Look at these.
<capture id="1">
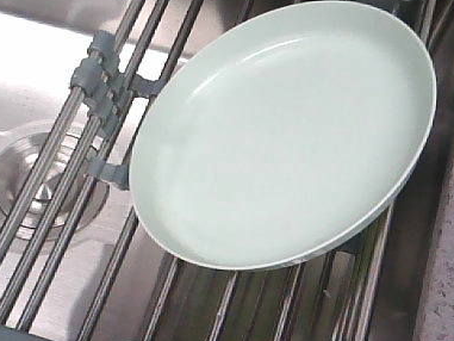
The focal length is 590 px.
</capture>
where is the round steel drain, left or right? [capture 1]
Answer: left
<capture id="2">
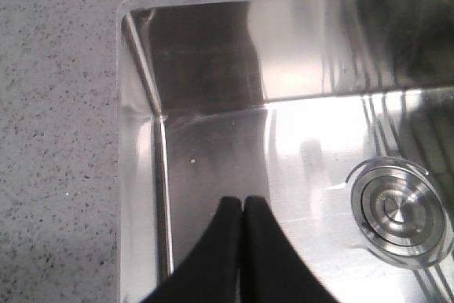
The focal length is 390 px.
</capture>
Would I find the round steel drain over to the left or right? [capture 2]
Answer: right
